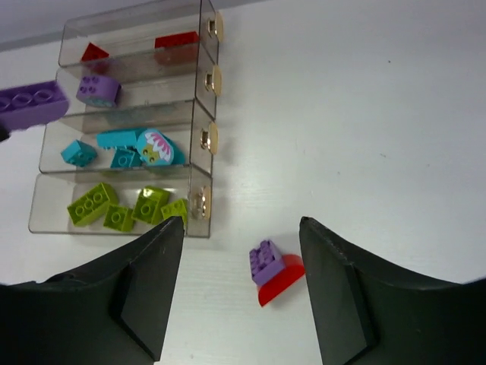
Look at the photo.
**Question:** Were the photo printed and hung upside down on a wall, which of the lime green brick at (89, 207) or the purple brick at (267, 264) would be seen nearer the floor?
**Answer:** The lime green brick.

**Question:** If the gripper's shell got scuffed by the lime green brick at (89, 207), which side, left or right in the camera's view, would the scuff most likely be on?
**Answer:** Left.

**Question:** If I drag the purple brick at (267, 264) straight away from the lime green brick at (89, 207), which way does it move in the image, left or right?
**Answer:** Right.

